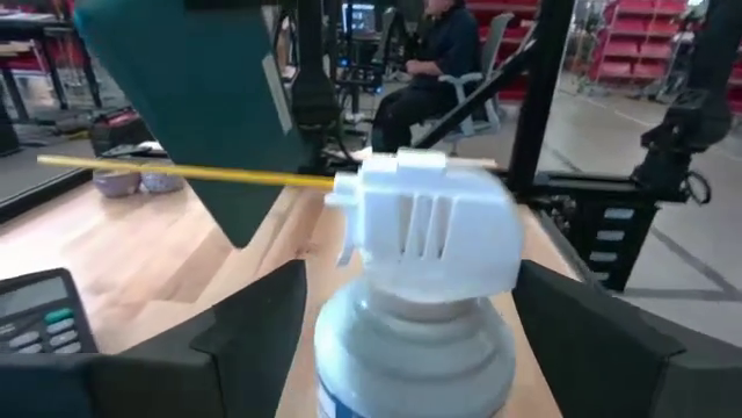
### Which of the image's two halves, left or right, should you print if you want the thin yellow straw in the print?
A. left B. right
A

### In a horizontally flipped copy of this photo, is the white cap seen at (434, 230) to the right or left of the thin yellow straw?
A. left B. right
A

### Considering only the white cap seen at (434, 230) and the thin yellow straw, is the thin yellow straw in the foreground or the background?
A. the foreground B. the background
B

